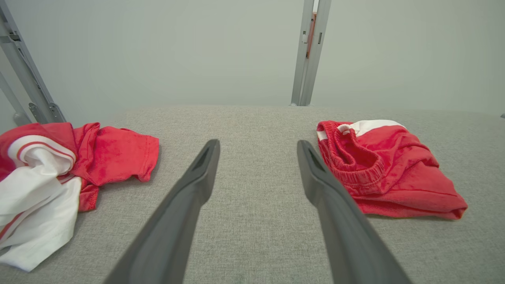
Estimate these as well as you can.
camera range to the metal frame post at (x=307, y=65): 69 centimeters.
